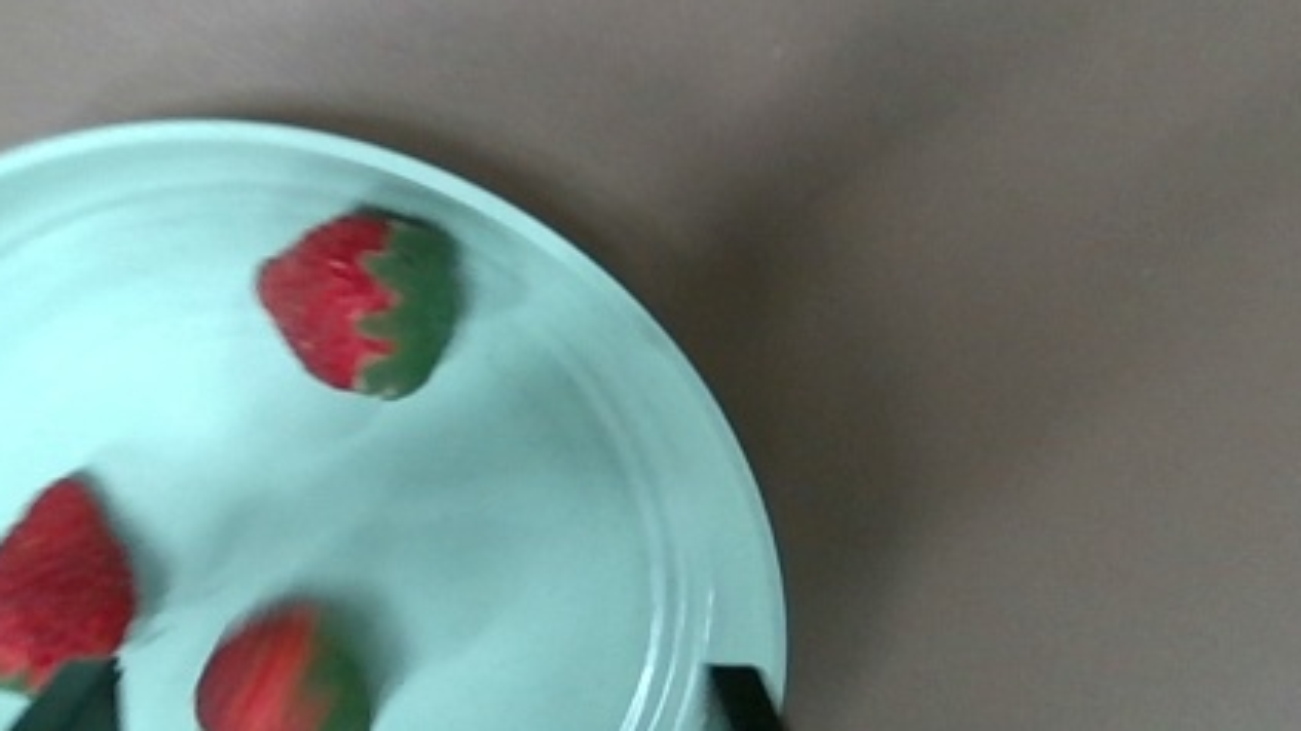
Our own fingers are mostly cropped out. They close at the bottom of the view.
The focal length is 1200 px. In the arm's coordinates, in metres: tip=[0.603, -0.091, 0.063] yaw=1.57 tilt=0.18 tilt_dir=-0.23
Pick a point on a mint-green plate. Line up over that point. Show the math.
Mint-green plate: at (550, 535)
Going straight down, the gripper lands at: (447, 492)
Offset right in the picture ≈ 0.020 m
Offset up in the picture ≈ -0.008 m
Picture right, in the arm's axes = (cos(yaw), sin(yaw)) = (cos(1.57), sin(1.57)) = (0.001, 1.000)
Picture up, in the arm's axes = (-sin(yaw), cos(yaw)) = (-1.000, 0.001)
Move = offset right * picture right + offset up * picture up = 0.020 * (0.001, 1.000) + (-0.008) * (-1.000, 0.001) = (0.008, 0.020) m
New position = tip + move = (0.603, -0.091) + (0.008, 0.020) = (0.611, -0.071) m
Length of the move = sqrt(0.008^2 + 0.020^2) = 0.022 m
Lined up already (within 0.02 m)? 0.022 >= 0.02, so no
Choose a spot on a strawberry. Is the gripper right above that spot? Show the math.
Strawberry: at (50, 596)
Going straight down, the gripper lands at: (447, 492)
Offset right in the picture ≈ -0.070 m
Offset up in the picture ≈ -0.011 m
Picture right, in the arm's axes = (cos(yaw), sin(yaw)) = (cos(1.57), sin(1.57)) = (0.001, 1.000)
Picture up, in the arm's axes = (-sin(yaw), cos(yaw)) = (-1.000, 0.001)
Move = offset right * picture right + offset up * picture up = -0.070 * (0.001, 1.000) + (-0.011) * (-1.000, 0.001) = (0.011, -0.070) m
New position = tip + move = (0.603, -0.091) + (0.011, -0.070) = (0.614, -0.161) m
Length of the move = sqrt(0.011^2 + (-0.070)^2) = 0.071 m
Lined up (within 0.02 m)? 0.071 >= 0.02, so no
